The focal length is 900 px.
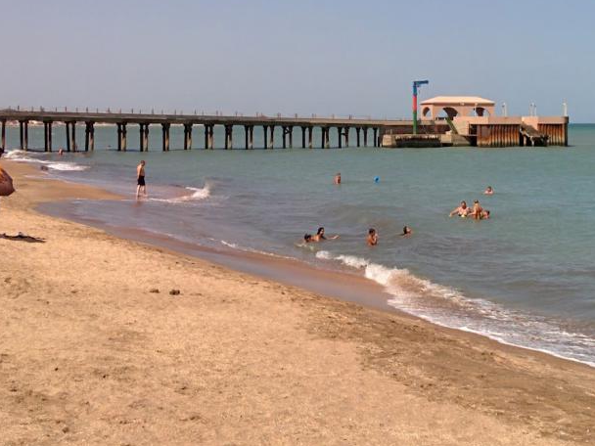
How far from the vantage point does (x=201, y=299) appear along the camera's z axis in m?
13.6

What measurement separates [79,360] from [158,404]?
155 cm

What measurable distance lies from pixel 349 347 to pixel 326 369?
47.5 inches

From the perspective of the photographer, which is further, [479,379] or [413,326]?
[413,326]

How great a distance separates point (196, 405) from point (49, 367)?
174 centimetres

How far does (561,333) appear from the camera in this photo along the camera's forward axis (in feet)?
46.0

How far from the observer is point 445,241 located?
83.3ft

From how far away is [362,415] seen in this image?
855 cm

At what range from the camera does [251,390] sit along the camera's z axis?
29.8 ft

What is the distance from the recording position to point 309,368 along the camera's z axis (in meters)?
10.1

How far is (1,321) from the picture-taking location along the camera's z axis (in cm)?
1093

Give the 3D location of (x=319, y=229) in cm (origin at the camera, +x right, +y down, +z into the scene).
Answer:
(66, 18, 2610)

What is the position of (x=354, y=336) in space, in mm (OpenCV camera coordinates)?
(769, 1501, 12012)

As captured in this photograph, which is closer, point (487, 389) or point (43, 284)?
point (487, 389)

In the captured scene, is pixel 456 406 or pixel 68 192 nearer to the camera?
pixel 456 406

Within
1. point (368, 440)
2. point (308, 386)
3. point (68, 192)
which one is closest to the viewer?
point (368, 440)

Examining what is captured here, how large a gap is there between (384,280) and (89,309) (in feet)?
27.9

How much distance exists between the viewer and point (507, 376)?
10.5m

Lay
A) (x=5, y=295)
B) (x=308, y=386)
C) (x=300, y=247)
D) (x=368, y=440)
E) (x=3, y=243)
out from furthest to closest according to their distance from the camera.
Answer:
(x=300, y=247) > (x=3, y=243) > (x=5, y=295) > (x=308, y=386) > (x=368, y=440)

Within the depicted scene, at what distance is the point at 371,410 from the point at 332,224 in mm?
21339

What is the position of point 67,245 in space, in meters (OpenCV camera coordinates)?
(-4.46, 0.41, 18.15)

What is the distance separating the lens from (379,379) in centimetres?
991

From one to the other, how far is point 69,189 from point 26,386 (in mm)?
31365
